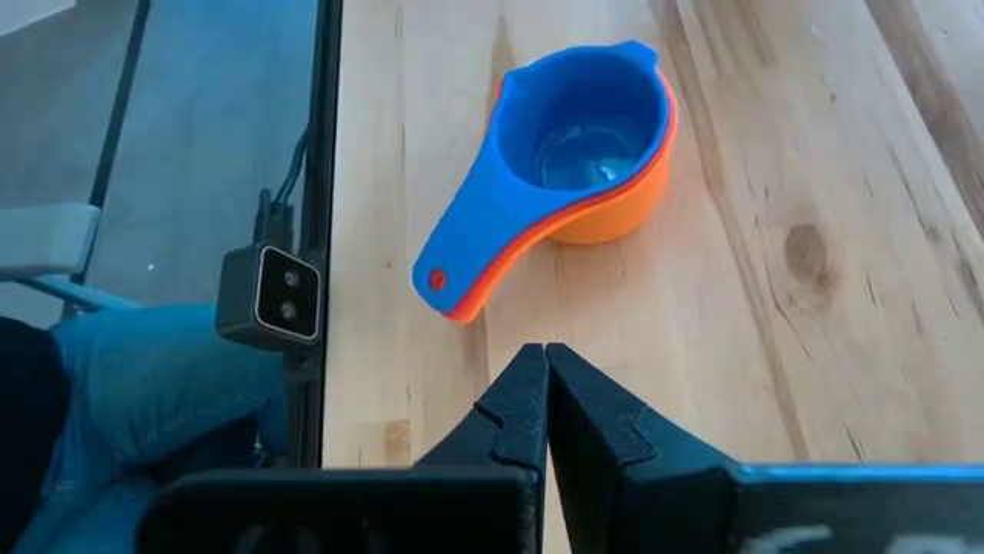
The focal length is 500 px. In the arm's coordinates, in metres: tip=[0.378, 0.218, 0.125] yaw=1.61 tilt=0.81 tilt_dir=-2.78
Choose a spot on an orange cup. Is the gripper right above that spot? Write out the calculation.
Orange cup: at (592, 146)
Going straight down, the gripper lands at: (621, 428)
Offset right in the image: about 0.001 m
Offset up in the image: about 0.134 m
Image right, in the arm's axes = (cos(yaw), sin(yaw)) = (cos(1.61), sin(1.61)) = (-0.039, 0.999)
Image up, in the arm's axes = (-sin(yaw), cos(yaw)) = (-0.999, -0.039)
Move = offset right * image right + offset up * image up = 0.001 * (-0.039, 0.999) + 0.134 * (-0.999, -0.039) = (-0.134, -0.004) m
Goal = tip + move = (0.378, 0.218) + (-0.134, -0.004) = (0.244, 0.214) m
Distance to move = sqrt((-0.134)^2 + (-0.004)^2) = 0.134 m
Lined up (within 0.02 m)? 0.134 >= 0.02, so no
